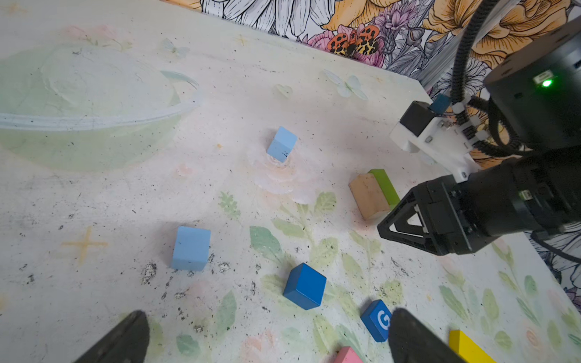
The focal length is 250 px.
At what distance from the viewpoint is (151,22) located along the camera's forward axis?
1.301 ft

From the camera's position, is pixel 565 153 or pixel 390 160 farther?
pixel 390 160

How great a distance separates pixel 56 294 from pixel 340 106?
499 millimetres

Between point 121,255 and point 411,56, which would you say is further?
point 411,56

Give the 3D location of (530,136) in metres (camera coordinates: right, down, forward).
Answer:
(0.166, -0.029, 0.188)

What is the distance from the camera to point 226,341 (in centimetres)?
22.0

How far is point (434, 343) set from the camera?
7.8 centimetres

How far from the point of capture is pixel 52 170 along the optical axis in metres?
0.222

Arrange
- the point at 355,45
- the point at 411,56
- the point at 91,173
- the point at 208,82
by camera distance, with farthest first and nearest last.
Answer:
the point at 411,56, the point at 355,45, the point at 208,82, the point at 91,173

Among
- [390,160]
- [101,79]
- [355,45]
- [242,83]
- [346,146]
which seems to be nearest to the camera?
[101,79]

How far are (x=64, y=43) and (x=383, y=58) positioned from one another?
73.6 cm

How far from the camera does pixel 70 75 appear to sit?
0.282m

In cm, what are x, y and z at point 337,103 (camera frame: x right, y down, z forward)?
(9.4, -15.0, 52.2)

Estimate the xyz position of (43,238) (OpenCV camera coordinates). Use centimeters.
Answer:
(-21.0, 4.5, 19.4)

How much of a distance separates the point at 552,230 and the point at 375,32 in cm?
61.3

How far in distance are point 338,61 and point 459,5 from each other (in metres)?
0.354

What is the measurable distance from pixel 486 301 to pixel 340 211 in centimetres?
26.9

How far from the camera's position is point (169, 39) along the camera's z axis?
0.394m

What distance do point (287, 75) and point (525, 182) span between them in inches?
15.46

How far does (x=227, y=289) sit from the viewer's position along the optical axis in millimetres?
242

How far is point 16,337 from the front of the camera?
160 mm

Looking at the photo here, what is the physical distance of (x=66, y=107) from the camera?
25.9 centimetres
